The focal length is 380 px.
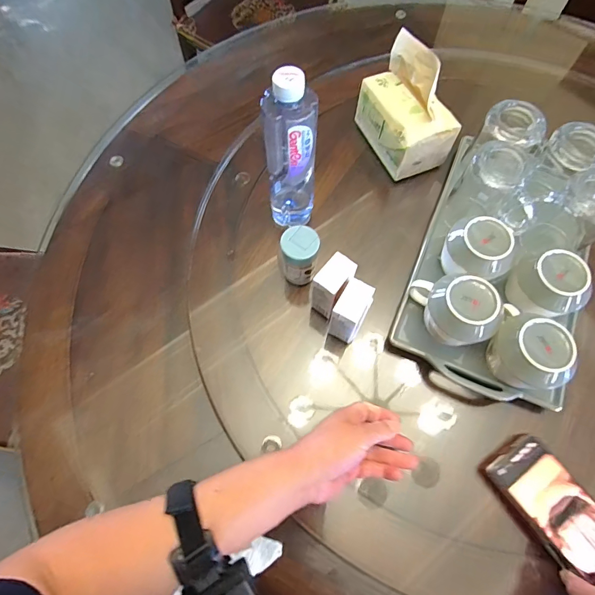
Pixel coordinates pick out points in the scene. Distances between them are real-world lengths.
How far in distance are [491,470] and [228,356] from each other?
1.140ft

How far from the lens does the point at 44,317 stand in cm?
61.9

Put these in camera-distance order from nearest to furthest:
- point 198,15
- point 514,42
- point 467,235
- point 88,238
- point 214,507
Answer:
point 214,507, point 467,235, point 88,238, point 514,42, point 198,15

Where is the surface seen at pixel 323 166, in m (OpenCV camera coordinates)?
(0.042, -0.216, 0.630)

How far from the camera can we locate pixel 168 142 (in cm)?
75.1

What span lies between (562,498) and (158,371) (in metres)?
0.545

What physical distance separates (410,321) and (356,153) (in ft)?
0.992

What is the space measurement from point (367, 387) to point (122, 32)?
2.131m

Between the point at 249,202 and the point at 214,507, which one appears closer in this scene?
the point at 214,507

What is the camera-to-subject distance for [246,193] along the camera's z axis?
622 mm

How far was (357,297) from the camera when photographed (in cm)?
45.4

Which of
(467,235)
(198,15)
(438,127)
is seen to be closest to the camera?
(467,235)

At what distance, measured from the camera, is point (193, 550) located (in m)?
0.308

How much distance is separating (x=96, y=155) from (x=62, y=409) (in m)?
0.483

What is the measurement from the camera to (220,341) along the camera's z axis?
52.4 cm

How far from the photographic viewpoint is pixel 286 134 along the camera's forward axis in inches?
16.39

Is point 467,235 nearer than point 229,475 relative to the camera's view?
No

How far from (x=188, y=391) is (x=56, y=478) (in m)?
0.209

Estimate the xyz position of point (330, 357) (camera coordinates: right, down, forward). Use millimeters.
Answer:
(153, 280, 1791)

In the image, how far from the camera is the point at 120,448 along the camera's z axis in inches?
21.79

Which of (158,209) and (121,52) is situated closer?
(158,209)

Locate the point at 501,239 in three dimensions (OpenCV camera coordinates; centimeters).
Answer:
(25.7, -7.3, 48.2)

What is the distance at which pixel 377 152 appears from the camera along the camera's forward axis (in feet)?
2.067
